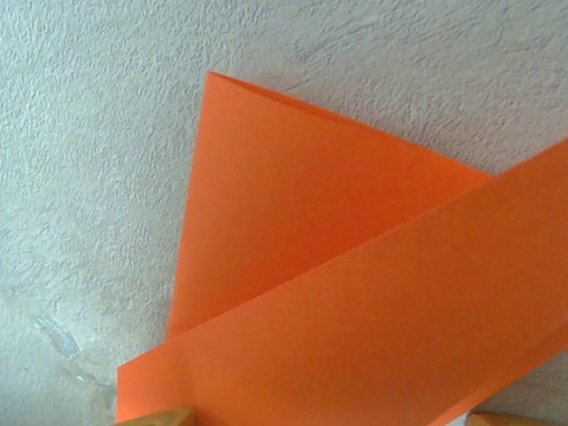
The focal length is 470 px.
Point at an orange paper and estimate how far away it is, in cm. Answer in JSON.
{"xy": [372, 284], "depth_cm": 7.3}
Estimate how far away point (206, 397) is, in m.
0.090
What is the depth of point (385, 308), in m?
0.073
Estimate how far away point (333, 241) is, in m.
0.077
